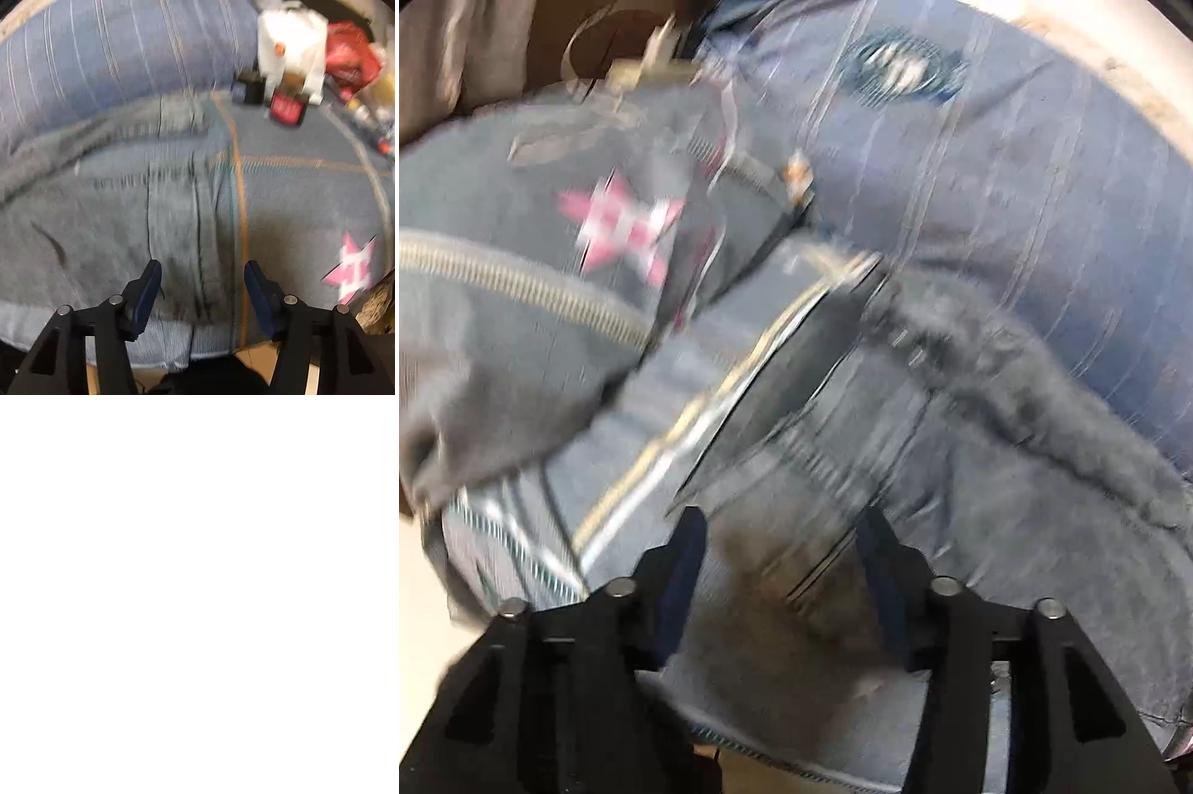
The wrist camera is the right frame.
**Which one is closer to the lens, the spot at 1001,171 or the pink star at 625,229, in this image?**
The pink star at 625,229.

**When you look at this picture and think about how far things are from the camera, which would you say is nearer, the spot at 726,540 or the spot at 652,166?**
The spot at 726,540.

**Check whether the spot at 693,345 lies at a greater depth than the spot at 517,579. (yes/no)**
Yes.

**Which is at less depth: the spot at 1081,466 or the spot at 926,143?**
The spot at 1081,466.

